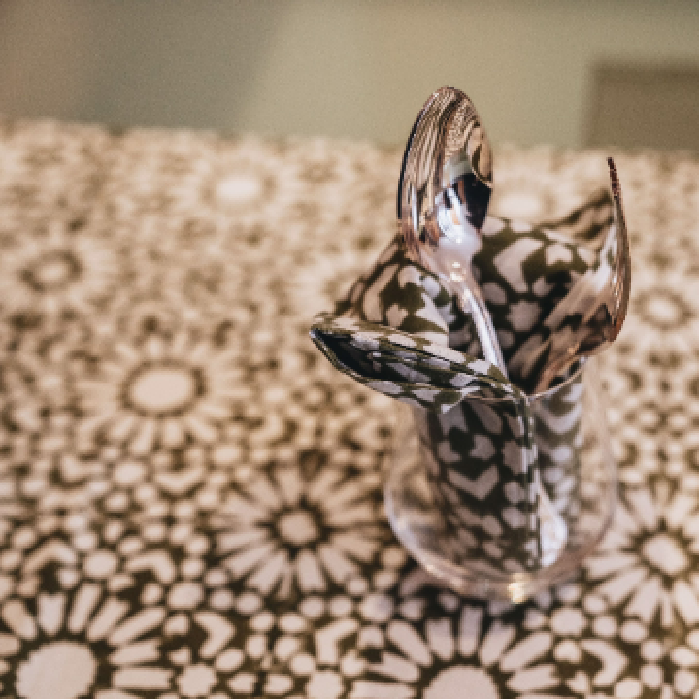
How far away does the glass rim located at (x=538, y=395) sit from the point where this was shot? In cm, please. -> 39.4 centimetres
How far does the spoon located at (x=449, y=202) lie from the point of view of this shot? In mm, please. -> 405 millimetres
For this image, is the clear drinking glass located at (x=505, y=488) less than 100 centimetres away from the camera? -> Yes
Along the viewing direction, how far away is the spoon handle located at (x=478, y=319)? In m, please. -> 0.395 metres
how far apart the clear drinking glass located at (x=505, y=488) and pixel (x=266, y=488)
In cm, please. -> 13.6 centimetres
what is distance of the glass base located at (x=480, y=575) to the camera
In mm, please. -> 454 millimetres
